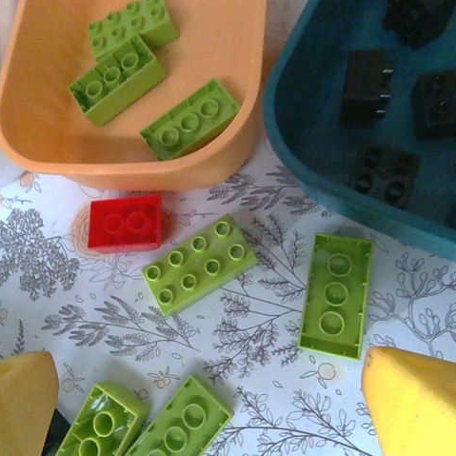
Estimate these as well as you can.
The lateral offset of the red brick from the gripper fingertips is 2.0 inches to the left.
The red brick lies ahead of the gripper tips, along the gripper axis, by 5.7 inches.
